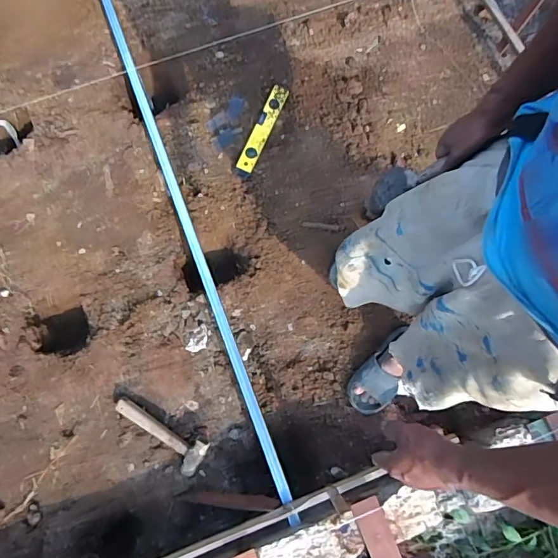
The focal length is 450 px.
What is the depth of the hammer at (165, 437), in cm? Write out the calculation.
Opposite edges: (115, 408), (204, 458)
Actual size across the line of sight ≈ 27.4 cm
Size in the image = √((204 - 115)² + (458 - 408)²) = 102 px
Distance from the camera = focal length × actual size / size in the image = 450 × 27.4 / 102 = 120.9 cm
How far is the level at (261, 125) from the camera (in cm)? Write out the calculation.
Opposite edges: (282, 86), (241, 173)
Actual size across the line of sight ≈ 30.1 cm
Size in the image = √((282 - 241)² + (173 - 86)²) = 96 px
Distance from the camera = focal length × actual size / size in the image = 450 × 30.1 / 96 = 141.1 cm
